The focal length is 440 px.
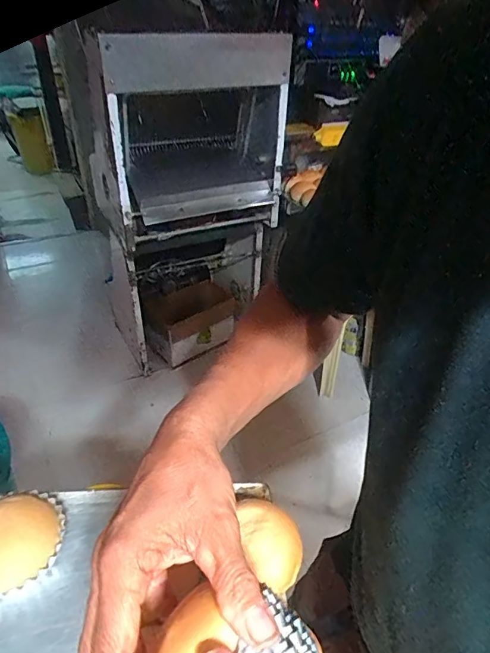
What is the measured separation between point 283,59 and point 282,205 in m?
0.414

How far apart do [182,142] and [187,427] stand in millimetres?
1289

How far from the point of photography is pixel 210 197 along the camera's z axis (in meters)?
1.366

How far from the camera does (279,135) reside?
134.5 cm

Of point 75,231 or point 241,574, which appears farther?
point 75,231

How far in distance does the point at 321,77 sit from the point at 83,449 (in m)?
1.451

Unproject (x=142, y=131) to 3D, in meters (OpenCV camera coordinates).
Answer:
(-0.297, -0.565, 1.282)

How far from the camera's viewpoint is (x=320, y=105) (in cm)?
142.0

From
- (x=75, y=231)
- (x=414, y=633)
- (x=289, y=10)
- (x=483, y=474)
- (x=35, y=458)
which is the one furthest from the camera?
(x=75, y=231)

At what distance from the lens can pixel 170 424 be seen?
286 millimetres

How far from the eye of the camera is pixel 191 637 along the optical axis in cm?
22.0

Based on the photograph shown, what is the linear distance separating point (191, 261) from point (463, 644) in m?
1.595

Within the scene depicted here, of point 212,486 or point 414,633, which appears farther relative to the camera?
point 414,633

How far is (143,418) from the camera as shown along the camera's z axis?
5.300ft

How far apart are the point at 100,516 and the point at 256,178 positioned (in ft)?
3.921

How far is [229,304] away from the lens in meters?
1.869

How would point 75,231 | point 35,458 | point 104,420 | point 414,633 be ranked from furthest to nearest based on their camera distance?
point 75,231 → point 104,420 → point 35,458 → point 414,633

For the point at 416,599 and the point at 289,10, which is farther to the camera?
the point at 289,10

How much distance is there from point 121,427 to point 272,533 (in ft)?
4.198

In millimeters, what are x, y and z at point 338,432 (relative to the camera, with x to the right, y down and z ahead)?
(321, 362, 1517)

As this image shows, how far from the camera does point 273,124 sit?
1336mm

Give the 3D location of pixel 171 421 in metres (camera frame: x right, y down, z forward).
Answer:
(-0.048, 0.062, 0.289)

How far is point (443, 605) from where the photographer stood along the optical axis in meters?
0.257
